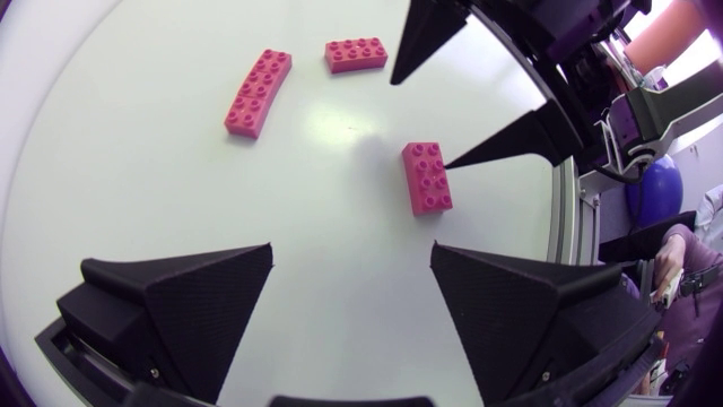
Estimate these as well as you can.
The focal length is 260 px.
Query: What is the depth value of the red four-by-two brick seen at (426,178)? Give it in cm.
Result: 21.1 cm.
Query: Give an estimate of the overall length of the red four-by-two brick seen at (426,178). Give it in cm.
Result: Best guess, 6.2 cm.
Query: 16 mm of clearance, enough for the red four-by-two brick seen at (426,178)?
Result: no
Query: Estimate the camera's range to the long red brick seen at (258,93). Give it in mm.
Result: That's 214 mm.
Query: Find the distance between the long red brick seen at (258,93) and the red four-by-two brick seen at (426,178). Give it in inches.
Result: approx 6.6 in
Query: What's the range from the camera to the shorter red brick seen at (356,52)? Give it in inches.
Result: The camera is 9.6 in from the shorter red brick seen at (356,52).
